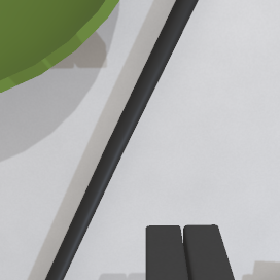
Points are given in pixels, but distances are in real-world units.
### Let me check the distance from the spot at pixel (173,82) to the spot at pixel (167,144). Tell me briefly.
23 mm or so.

### Along the viewing direction, how far away is the spot at pixel (15,229)? Tell me briefly.
Estimated at 163 mm.

### Please report the distance between the lens and the spot at pixel (104,30). Tell me briefly.
Close to 141 mm.

### So how far away from us is the spot at pixel (173,82) in this picture? Tell me briefly.
About 146 mm from the camera.

### Which is the more distant of the spot at pixel (205,207) and the spot at pixel (45,66)? Tell me briefly.
Probably the spot at pixel (205,207).

### How far does the spot at pixel (104,30) sit from the spot at pixel (205,207)? Tell me briefly.
About 76 mm, straight-line.

